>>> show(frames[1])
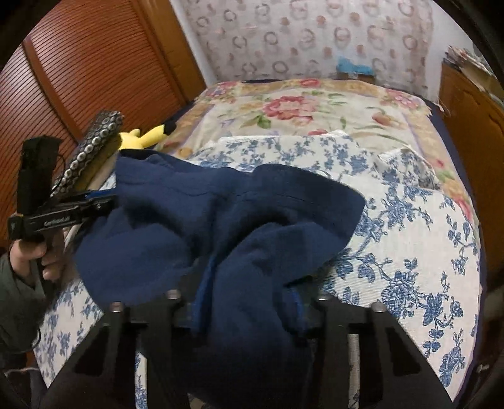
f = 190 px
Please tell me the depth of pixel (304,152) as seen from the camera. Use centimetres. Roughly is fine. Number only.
46

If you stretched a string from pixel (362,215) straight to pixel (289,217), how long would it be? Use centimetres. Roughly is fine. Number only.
6

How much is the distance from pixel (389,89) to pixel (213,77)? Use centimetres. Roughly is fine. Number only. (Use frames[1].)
180

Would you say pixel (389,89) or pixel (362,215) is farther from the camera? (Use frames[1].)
pixel (389,89)

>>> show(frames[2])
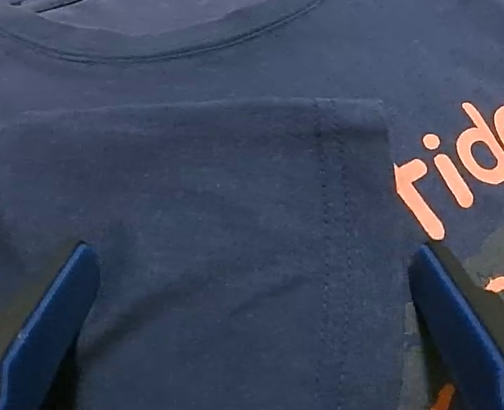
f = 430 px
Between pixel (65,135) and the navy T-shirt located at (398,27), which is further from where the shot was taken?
navy T-shirt located at (398,27)

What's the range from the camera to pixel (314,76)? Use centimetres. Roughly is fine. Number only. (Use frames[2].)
15

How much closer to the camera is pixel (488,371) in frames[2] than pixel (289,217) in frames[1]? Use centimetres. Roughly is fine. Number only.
5

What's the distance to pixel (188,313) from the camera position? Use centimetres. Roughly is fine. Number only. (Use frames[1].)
7

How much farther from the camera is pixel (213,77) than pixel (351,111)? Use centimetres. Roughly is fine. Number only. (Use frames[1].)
113

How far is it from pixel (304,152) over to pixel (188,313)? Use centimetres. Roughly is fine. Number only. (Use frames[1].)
46

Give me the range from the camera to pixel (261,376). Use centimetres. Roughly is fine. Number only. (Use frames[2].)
10

